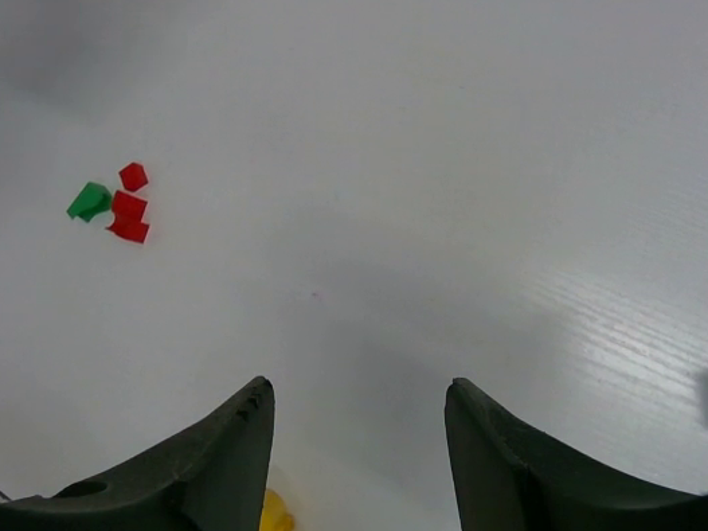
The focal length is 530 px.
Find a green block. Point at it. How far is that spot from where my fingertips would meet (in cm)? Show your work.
Where the fingertips would meet: at (358, 390), depth: about 14.9 cm
Green block: at (94, 199), depth: about 39.5 cm
Ahead = object depth - fingertip depth = 39.5 - 14.9 = 24.6 cm
Right of the fingertips: about -20.2 cm
Down from the fingertips: about -10.4 cm
Distance = sqrt(ahead^2 + right^2 + down^2) = sqrt(24.6^2 + (-20.2)^2 + (-10.4)^2) = 33.5 cm
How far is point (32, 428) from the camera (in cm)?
42.4
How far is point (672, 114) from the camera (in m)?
0.287
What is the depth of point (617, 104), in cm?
29.6
